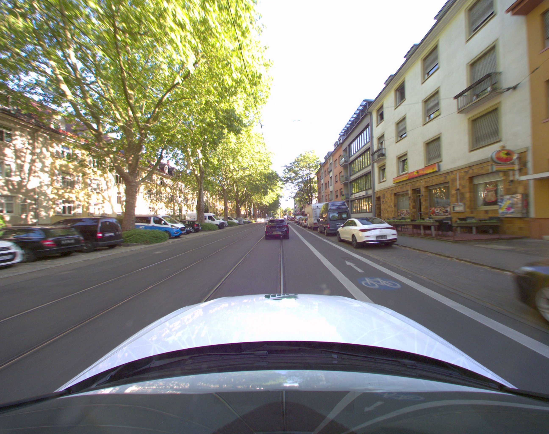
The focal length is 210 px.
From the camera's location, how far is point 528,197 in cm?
894

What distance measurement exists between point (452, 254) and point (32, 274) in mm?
13620

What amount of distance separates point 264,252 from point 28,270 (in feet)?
27.1

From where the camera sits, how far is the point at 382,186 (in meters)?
21.8

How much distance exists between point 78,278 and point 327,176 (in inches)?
1759

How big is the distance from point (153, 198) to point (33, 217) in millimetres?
18172

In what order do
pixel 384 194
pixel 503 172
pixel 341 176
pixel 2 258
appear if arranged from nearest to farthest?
pixel 2 258, pixel 503 172, pixel 384 194, pixel 341 176

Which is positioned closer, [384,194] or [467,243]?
[467,243]

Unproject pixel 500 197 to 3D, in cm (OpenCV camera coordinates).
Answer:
(1061, -84, 980)

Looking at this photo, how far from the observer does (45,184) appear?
19.6 m

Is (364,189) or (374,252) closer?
(374,252)

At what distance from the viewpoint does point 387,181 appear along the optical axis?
2065 centimetres

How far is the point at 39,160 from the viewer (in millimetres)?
19140

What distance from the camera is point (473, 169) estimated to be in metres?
11.4

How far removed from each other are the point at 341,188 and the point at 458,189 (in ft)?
79.7

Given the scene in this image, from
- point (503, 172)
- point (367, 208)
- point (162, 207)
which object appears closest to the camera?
point (503, 172)

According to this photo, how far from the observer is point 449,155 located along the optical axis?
13071 mm

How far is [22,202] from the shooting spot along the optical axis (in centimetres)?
1780

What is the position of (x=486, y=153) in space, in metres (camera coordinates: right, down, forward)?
(10.92, -3.21, 10.78)

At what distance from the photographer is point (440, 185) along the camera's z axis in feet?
46.4

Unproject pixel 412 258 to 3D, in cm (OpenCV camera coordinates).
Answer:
(454, 143, 693)

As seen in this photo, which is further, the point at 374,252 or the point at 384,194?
the point at 384,194

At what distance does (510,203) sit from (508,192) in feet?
2.45
